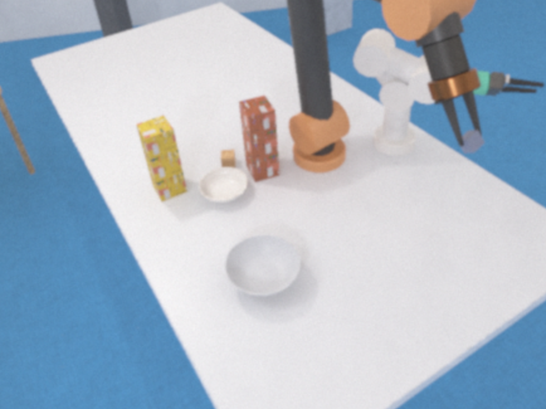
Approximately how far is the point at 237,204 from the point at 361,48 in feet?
1.541

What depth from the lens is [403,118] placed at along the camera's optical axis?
1.281 meters

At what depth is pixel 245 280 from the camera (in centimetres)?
107.6

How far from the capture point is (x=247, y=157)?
1.302 meters

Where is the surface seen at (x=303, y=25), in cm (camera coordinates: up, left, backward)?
(39.0, -6.8, -108.8)

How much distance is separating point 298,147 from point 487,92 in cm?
45.7

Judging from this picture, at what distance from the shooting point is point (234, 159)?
1329 millimetres

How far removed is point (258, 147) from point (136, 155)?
38.8 centimetres

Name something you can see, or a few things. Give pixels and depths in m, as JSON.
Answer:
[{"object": "bowl", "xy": [262, 264], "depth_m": 1.102}, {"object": "box", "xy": [162, 157], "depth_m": 1.182}]

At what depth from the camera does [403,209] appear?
47.25 inches

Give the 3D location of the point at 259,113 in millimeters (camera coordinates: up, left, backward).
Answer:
(209, 30, -1161)

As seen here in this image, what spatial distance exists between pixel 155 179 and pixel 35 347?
0.890 meters

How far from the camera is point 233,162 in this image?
1328mm

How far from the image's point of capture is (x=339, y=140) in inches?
52.87

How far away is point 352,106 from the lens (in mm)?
1514
